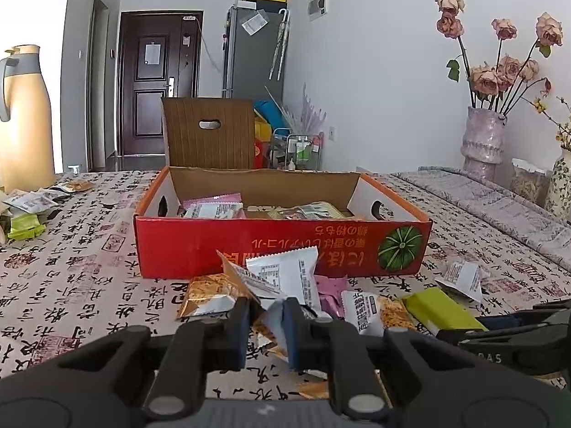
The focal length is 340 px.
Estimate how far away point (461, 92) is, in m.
1.026
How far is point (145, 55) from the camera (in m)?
4.237
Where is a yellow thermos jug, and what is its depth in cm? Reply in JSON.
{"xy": [23, 120], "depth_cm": 53.3}
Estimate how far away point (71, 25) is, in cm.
222.6
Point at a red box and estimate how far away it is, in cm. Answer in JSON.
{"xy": [175, 246], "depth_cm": 33.4}
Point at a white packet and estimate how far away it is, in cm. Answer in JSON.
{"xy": [200, 209], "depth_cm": 38.1}
